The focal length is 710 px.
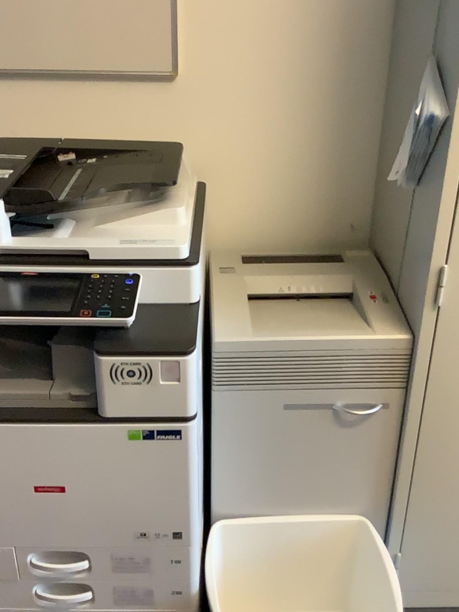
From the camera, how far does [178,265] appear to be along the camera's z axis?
1.40m

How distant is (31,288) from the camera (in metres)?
1.33

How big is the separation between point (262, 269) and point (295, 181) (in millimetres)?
266

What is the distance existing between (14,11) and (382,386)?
1.20 metres

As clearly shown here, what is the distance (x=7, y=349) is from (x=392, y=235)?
95 centimetres

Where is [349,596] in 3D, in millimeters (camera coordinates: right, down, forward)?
(309, 751, 1843)

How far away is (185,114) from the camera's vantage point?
69.9 inches

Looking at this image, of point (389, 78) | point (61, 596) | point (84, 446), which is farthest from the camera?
point (389, 78)

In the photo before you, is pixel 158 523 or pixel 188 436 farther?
pixel 158 523

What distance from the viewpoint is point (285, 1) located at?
5.43 ft

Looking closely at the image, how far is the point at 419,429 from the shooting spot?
1629 millimetres

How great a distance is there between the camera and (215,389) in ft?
5.16

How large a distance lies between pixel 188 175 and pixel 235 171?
4.9 inches

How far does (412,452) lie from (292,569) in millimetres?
447

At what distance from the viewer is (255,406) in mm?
1600

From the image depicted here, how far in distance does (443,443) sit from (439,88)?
800 mm

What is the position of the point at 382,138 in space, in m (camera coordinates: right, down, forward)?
(0.39, -0.42, 1.78)

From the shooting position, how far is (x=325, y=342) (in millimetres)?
1531

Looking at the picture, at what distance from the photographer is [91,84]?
5.65ft

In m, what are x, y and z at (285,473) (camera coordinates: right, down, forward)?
(0.13, 0.40, 1.69)

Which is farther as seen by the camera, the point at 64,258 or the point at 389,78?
the point at 389,78

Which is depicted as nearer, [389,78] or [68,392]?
[68,392]

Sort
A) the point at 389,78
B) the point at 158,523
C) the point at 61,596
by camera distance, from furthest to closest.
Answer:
1. the point at 389,78
2. the point at 61,596
3. the point at 158,523
